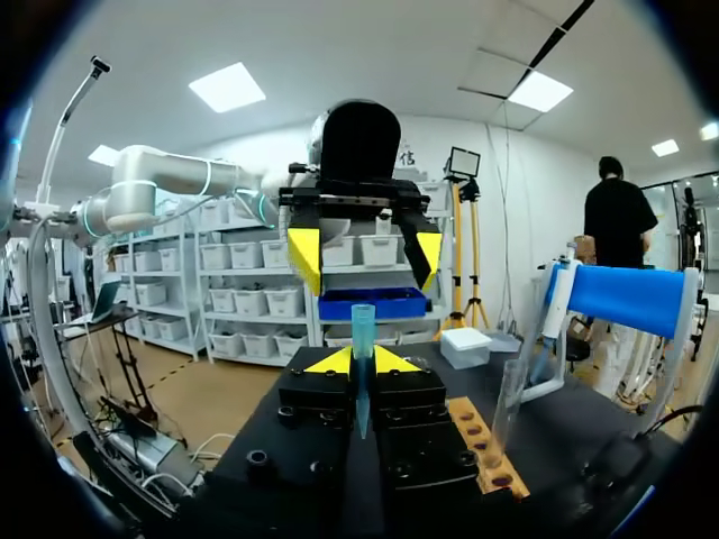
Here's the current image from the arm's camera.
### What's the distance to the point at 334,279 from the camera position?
I'd say 7.9ft.

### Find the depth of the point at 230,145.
Its depth is about 7.9ft.

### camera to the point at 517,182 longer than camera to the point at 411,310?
yep

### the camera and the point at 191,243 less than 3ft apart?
nope

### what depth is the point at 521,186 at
It's about 7.6ft away.

